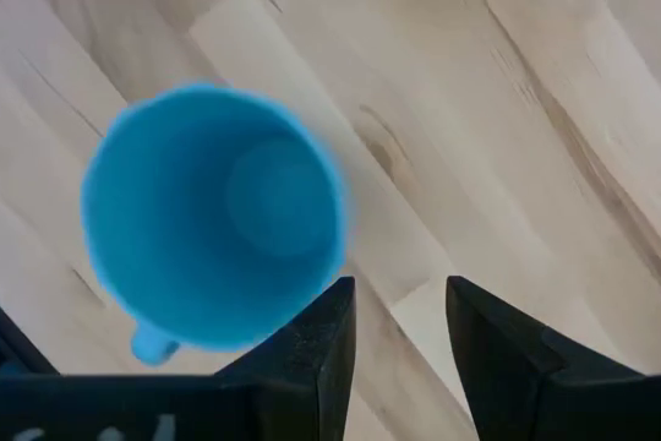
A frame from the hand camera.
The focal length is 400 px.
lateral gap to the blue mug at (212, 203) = left by 4in
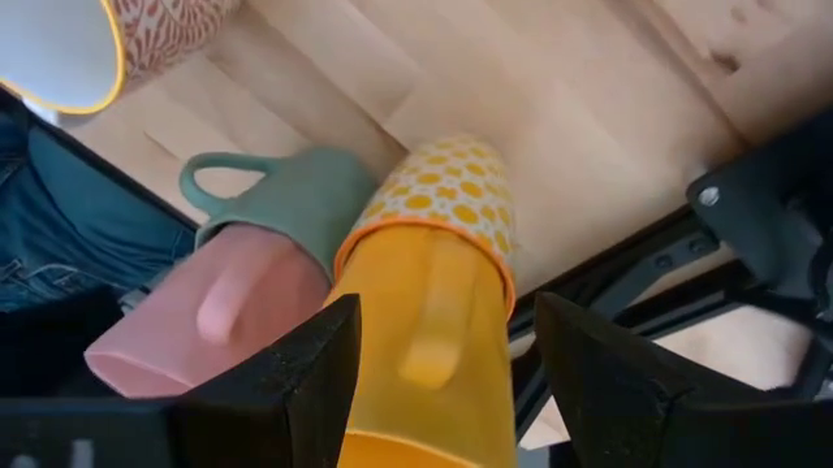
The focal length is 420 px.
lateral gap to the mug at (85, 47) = left by 6in
